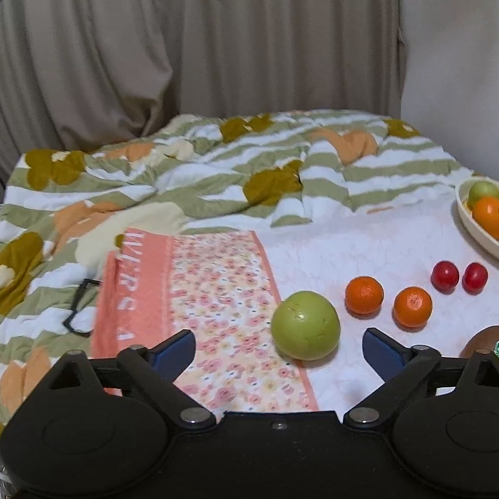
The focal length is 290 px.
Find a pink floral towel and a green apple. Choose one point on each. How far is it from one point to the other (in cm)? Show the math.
Pink floral towel: at (210, 285), depth ~ 28.8 cm
Green apple: at (306, 321), depth ~ 20.8 cm
Difference across the image ~ 9.3 cm
Depth difference = 28.8 - 20.8 = 8.0 cm
Total distance = sqrt(difference across the image**2 + depth difference**2) = sqrt(9.3**2 + 8.0**2) = 12.3 cm
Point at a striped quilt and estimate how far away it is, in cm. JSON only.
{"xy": [263, 172], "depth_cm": 74.8}
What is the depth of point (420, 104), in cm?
107.6
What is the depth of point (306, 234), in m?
0.346
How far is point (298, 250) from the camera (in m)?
0.318
